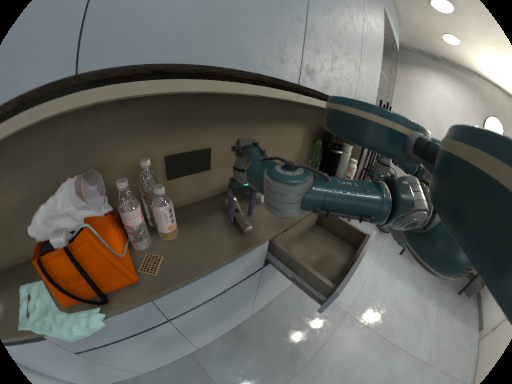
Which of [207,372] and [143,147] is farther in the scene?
[207,372]

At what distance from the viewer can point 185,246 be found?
18.73 inches

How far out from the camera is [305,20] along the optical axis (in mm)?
250

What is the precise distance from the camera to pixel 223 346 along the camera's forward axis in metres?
0.780

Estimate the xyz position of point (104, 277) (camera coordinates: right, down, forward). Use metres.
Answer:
(-0.354, 0.200, 0.274)

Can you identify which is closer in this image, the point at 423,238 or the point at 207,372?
the point at 423,238

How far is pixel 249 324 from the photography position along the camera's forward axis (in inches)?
36.92

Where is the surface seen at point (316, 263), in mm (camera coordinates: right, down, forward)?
(240, 283, 639)

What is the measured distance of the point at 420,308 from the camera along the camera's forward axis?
2.913 ft

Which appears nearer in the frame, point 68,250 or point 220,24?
point 220,24

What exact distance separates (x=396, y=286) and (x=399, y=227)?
165.4 cm

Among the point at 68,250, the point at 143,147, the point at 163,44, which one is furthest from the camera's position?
the point at 143,147

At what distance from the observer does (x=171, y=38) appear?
14.8 centimetres

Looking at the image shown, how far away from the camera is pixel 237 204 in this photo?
0.627 m

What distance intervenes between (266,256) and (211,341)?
0.709 meters

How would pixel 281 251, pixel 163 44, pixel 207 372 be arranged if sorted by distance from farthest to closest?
pixel 207 372, pixel 281 251, pixel 163 44

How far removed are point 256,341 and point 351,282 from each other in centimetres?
94.1

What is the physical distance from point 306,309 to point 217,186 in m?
1.069

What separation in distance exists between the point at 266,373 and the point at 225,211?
3.261 ft

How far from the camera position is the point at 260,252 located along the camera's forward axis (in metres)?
0.568

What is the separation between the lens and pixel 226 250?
487 mm

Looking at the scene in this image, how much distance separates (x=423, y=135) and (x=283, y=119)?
27.21 inches

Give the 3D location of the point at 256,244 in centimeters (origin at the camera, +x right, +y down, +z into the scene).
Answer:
(0.2, 15.9, 52.3)
